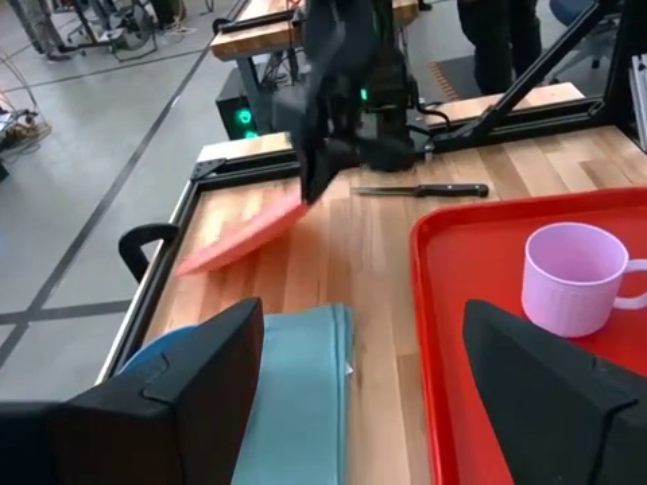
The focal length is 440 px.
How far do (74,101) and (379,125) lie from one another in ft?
14.741

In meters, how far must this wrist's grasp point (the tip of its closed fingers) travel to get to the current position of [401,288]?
0.454

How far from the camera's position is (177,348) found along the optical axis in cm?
7.7

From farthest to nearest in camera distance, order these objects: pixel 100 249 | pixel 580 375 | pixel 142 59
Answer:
pixel 142 59 → pixel 100 249 → pixel 580 375

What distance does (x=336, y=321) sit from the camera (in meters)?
0.519

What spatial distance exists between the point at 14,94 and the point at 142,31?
1.689 meters

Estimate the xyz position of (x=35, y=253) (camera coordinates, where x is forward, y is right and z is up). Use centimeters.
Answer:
(241.8, -158.9, -6.4)

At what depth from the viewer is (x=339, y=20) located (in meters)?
0.365

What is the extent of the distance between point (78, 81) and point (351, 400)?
5.399 metres

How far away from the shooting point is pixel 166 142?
3164 mm

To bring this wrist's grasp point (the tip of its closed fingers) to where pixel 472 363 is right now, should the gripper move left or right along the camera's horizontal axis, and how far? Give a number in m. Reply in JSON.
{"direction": "right", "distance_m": 0.023}

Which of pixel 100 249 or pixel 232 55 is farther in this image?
pixel 100 249

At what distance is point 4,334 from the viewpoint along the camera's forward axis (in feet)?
6.415

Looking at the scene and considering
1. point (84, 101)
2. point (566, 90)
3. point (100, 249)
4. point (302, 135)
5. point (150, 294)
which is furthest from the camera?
point (84, 101)

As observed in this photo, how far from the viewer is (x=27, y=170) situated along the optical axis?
10.818ft

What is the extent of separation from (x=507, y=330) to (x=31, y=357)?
218.8cm

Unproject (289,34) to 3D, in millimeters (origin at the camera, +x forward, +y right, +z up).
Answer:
(1685, -131, 802)

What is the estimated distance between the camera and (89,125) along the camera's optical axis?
146.22 inches

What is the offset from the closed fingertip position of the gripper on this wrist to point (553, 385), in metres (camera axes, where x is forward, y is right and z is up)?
(-0.039, 0.026, -0.004)

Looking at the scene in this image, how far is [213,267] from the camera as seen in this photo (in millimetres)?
598

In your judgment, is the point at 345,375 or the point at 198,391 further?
the point at 345,375

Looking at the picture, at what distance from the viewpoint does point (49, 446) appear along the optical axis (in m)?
0.038

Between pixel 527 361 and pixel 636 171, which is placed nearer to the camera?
pixel 527 361

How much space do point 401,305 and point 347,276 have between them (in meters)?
0.090

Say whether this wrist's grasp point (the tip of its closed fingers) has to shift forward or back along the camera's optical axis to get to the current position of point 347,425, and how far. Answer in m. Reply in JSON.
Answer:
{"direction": "forward", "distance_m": 0.323}

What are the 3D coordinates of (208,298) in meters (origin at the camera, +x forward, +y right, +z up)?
(0.610, -0.160, -0.078)

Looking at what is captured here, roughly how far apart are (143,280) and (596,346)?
57.8 centimetres
